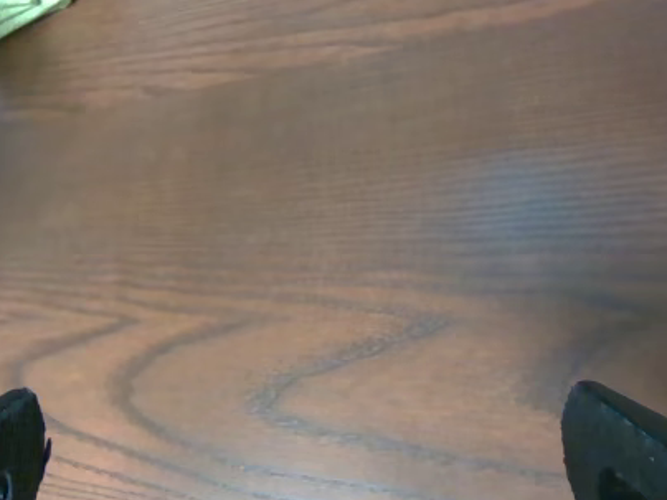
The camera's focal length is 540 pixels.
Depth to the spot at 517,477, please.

23.5 centimetres.

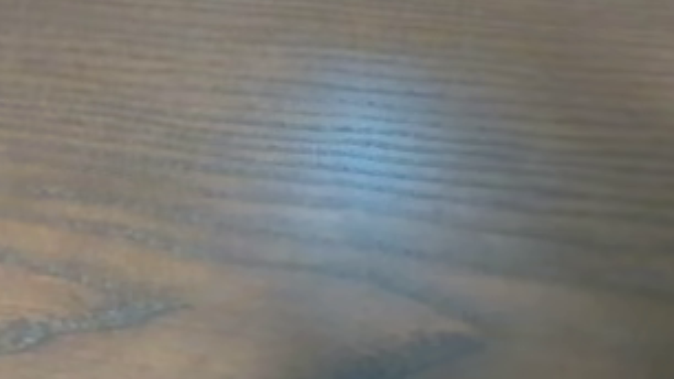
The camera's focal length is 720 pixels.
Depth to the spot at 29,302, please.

19.1 centimetres.

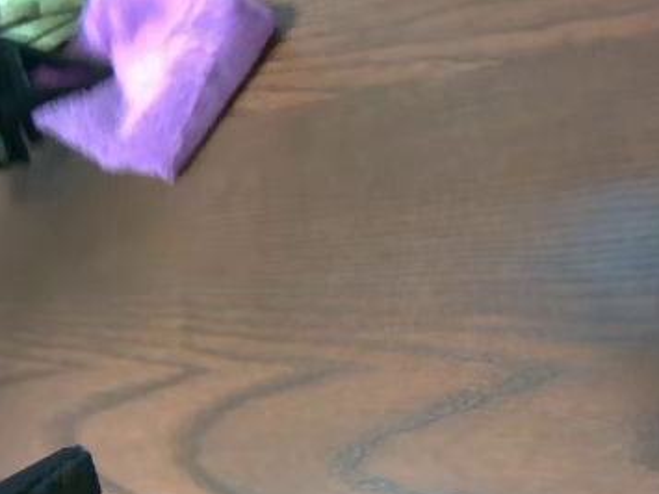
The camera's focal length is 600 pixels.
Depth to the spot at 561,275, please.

27.1 centimetres.

